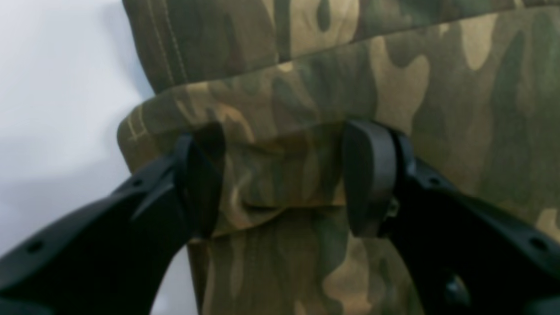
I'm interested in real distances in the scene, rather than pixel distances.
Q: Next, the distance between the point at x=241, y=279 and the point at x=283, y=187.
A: 4.9 centimetres
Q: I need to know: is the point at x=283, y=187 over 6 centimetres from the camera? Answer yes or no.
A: yes
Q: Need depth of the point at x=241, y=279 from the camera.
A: 12.9 centimetres
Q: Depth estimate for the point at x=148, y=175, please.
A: 8.4 centimetres
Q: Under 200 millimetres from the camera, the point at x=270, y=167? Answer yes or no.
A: yes
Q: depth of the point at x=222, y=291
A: 13.1 centimetres
